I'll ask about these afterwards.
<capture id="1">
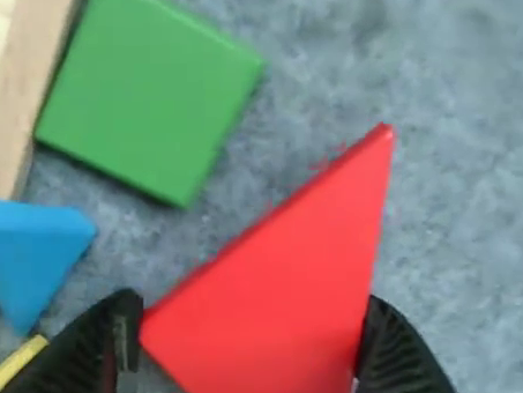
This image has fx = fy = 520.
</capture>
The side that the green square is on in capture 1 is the left.
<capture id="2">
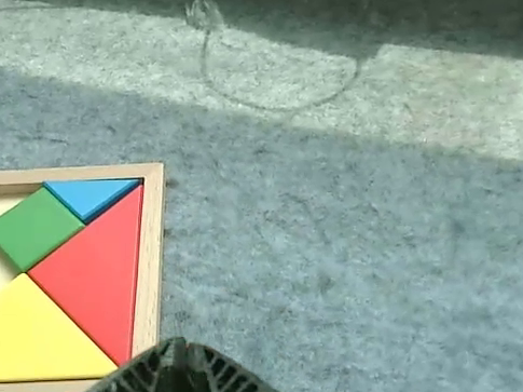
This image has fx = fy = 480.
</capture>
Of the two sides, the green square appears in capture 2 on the left.
